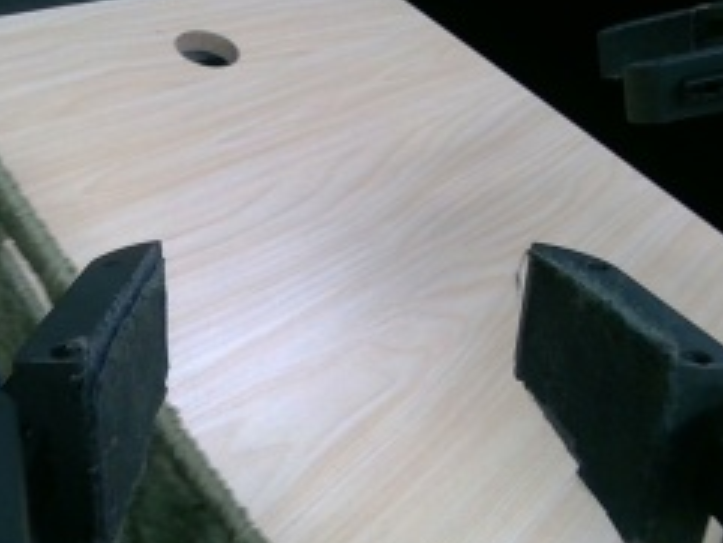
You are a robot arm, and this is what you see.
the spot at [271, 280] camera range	36.1 cm.
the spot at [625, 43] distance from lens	32.3 cm.
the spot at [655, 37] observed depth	31.9 cm.
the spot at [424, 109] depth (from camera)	52.9 cm.
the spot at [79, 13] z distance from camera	46.3 cm.
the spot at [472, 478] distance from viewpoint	32.6 cm.
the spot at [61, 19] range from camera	45.3 cm.
